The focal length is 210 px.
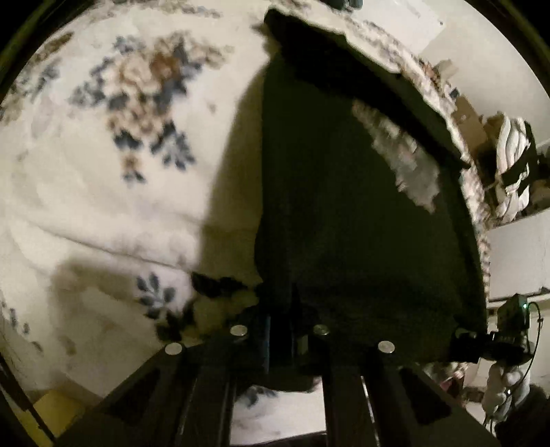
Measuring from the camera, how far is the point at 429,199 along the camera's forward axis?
0.251 metres

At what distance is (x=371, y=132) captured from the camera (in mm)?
224

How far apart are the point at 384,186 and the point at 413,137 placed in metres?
0.135

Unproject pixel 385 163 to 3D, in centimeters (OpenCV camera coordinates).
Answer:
(13.7, -8.8, 22.5)

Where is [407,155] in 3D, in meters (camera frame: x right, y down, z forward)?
(0.190, -0.112, 0.243)

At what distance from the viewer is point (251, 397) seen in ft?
0.507

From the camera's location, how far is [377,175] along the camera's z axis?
21.8 centimetres

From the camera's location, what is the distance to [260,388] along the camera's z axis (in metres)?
0.161

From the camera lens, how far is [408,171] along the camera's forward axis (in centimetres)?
24.0

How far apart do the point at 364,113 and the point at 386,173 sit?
8.6 centimetres

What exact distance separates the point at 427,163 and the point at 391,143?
3.73 inches

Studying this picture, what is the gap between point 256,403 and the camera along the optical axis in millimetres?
153

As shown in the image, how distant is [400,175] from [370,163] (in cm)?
5.6

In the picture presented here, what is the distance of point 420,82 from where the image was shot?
1.650 ft

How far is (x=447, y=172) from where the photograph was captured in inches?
10.89

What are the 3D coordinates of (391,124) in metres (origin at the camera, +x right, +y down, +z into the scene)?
(0.167, -0.157, 0.238)

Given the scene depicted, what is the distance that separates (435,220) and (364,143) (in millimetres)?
163
